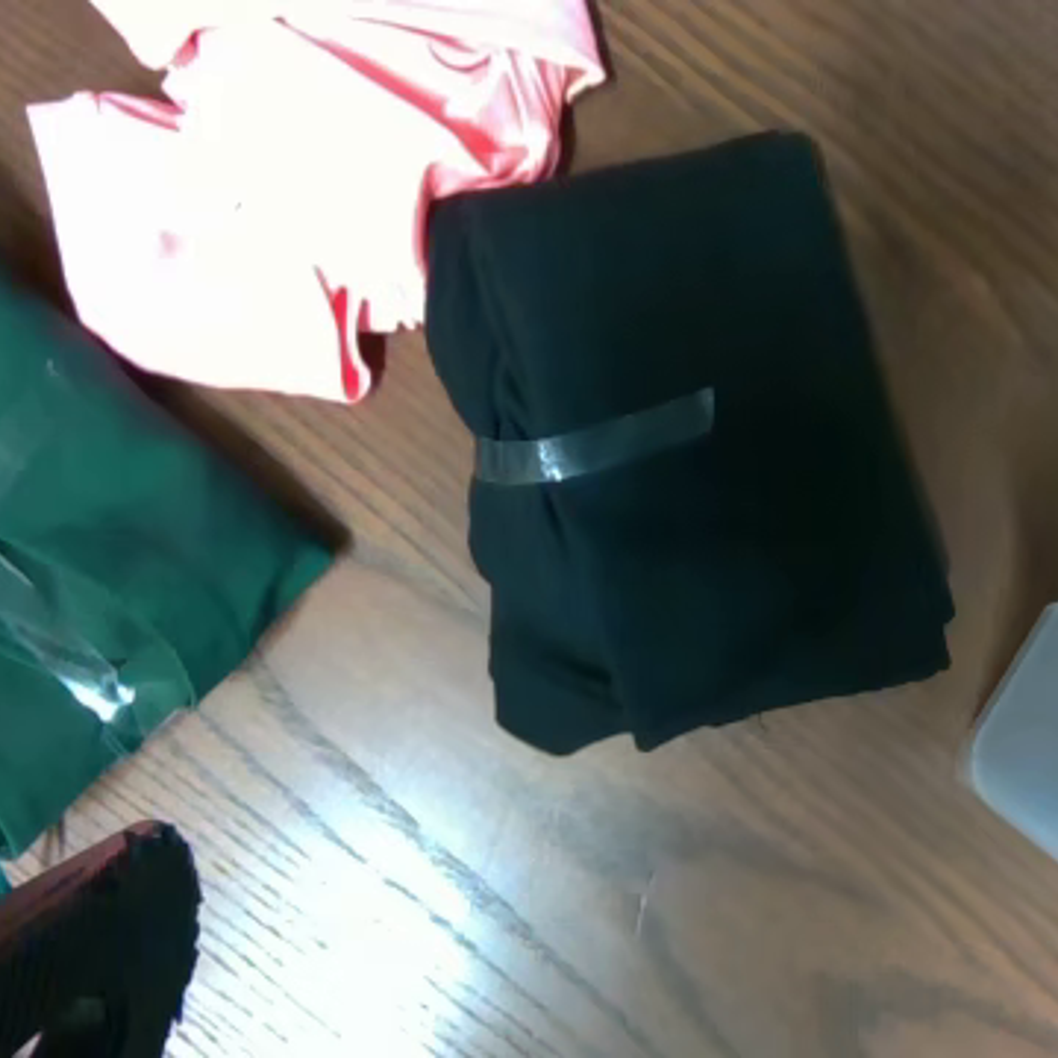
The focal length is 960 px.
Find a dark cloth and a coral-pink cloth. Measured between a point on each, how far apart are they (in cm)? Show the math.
Dark cloth: at (718, 574), depth ≈ 27.1 cm
Coral-pink cloth: at (360, 107), depth ≈ 27.8 cm
Offset in the image plane ≈ 17.1 cm
Depth offset = 27.8 - 27.1 = 0.7 cm
Total distance = √(offset in the image plane² + depth offset²) = √(17.1² + 0.7²) = 17.1 cm
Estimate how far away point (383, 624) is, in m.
0.312
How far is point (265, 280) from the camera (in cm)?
29.0
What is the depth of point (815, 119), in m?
0.331
